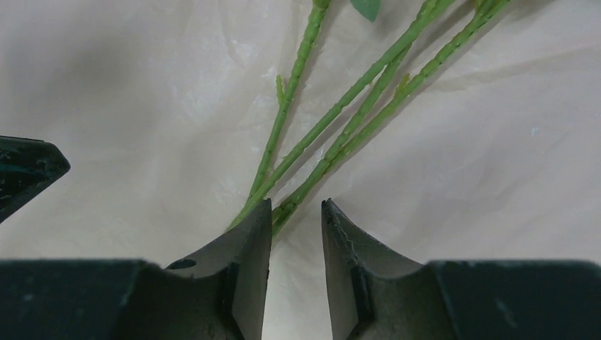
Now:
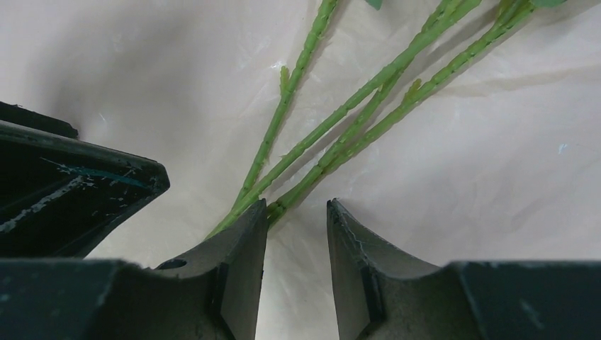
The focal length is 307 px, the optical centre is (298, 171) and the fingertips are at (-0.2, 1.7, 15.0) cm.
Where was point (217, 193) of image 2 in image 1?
[221, 200]
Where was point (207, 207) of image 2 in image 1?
[212, 213]
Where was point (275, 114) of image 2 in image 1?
[275, 122]
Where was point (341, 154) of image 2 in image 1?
[340, 152]
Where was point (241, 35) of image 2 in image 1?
[231, 46]
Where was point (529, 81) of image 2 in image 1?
[498, 74]
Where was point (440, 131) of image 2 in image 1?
[427, 123]
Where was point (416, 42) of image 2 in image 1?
[401, 40]
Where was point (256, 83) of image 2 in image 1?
[249, 92]
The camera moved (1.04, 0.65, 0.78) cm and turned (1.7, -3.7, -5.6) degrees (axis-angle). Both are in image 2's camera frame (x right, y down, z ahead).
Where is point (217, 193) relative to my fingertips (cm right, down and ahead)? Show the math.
Same point in image 1: (221, 200)
Lens distortion: small
Corrected for the turn = (221, 200) rotated by (-1.7, 3.7, 5.6) degrees = (239, 202)
Disparity in x = 239 - 217 = 22 px
Pixels from centre = 239 - 298 = -59 px
Depth = (focal length × move right - pixels from centre × move ahead) / disparity = (307 × 1.04 - (-59) × 0.78) / 22 = (319.28 - (-46.02)) / 22 = 365.3 / 22 = 16.6 cm
Right of the camera = (x - centre x) × depth / focal length = (217 - 298) × 16.6 / 307 = -4.4 cm
Down from the camera = (y - centre y) × depth / focal length = (193 - 171) × 16.6 / 307 = 1.2 cm
Offset = (right, down, depth) - fingertips = (-4.4, 1.2, 16.6) - (-0.2, 1.7, 15.0) = (-4.2, -0.5, 1.6) cm
Would the fingertips close on that exact spot? maybe
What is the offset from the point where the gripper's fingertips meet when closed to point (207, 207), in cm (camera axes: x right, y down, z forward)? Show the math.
Same point in image 1: (212, 213)
Lens distortion: small
Corrected for the turn = (212, 213) rotated by (-1.7, 3.7, 5.6) degrees = (229, 214)
Disparity in x = 229 - 207 = 22 px
Pixels from centre = 229 - 298 = -69 px
Depth = (focal length × move right - pixels from centre × move ahead) / disparity = (307 × 1.04 - (-69) × 0.78) / 22 = (319.28 - (-53.82)) / 22 = 373.1 / 22 = 17.0 cm
Right of the camera = (x - centre x) × depth / focal length = (207 - 298) × 17.0 / 307 = -5.0 cm
Down from the camera = (y - centre y) × depth / focal length = (207 - 171) × 17.0 / 307 = 2.0 cm
Offset = (right, down, depth) - fingertips = (-5.0, 2.0, 17.0) - (-0.2, 1.7, 15.0) = (-4.8, 0.3, 2.0) cm
Would the fingertips close on that exact spot? no
